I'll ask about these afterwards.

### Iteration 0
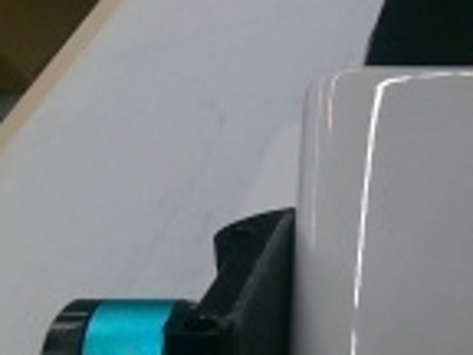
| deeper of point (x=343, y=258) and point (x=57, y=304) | point (x=57, y=304) |
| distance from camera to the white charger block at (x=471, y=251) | 8.2 centimeters |

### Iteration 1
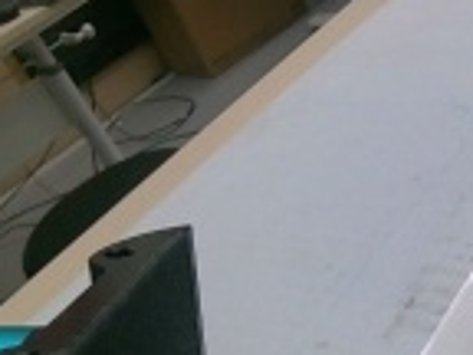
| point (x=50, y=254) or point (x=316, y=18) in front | point (x=50, y=254) |
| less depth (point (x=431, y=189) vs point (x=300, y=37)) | point (x=431, y=189) |
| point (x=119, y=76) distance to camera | 280.4 centimeters |

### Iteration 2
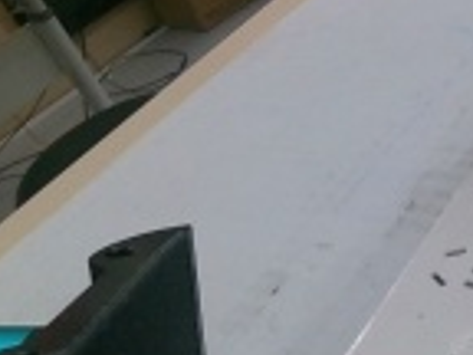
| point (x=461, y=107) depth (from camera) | 38.2 centimeters |

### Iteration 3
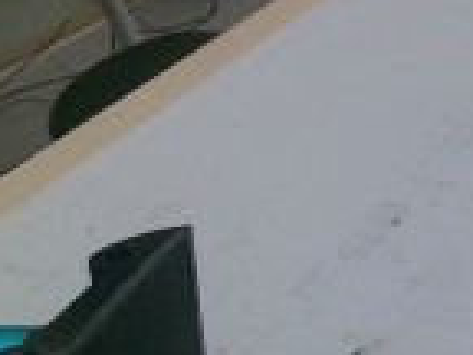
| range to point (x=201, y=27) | 240.0 centimeters |
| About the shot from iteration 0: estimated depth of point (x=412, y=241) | 8.4 centimeters |
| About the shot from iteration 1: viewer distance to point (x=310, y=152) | 48.6 centimeters |
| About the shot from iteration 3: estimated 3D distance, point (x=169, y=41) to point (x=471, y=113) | 87.6 centimeters |
